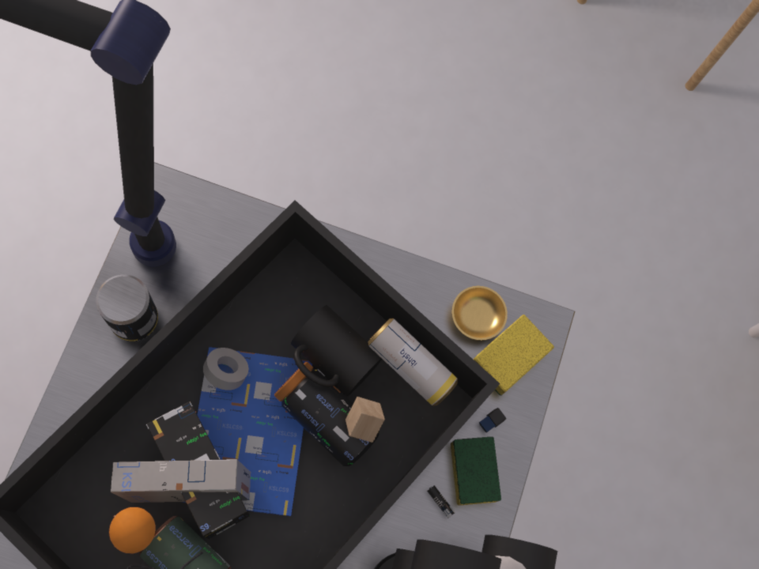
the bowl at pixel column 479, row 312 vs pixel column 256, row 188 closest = The bowl at pixel column 479, row 312
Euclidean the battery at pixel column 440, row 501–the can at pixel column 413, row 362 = 0.22 m
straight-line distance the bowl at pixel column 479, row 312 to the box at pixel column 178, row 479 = 0.53 m
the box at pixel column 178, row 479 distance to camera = 1.32 m
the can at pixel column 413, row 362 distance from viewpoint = 1.38 m
